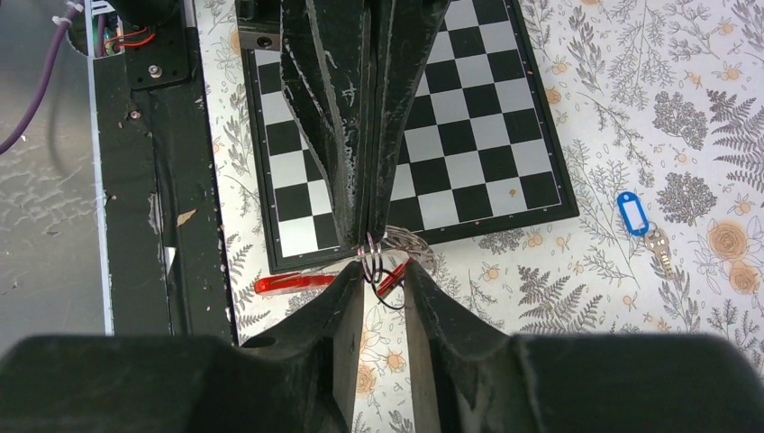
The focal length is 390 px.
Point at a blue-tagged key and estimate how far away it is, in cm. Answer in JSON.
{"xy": [632, 212], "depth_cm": 41.0}
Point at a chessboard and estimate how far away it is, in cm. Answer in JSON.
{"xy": [481, 182], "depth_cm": 40.0}
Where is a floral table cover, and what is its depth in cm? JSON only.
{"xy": [650, 63], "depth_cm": 44.4}
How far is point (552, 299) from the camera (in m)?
0.398
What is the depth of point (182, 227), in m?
0.415
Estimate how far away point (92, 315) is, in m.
0.398
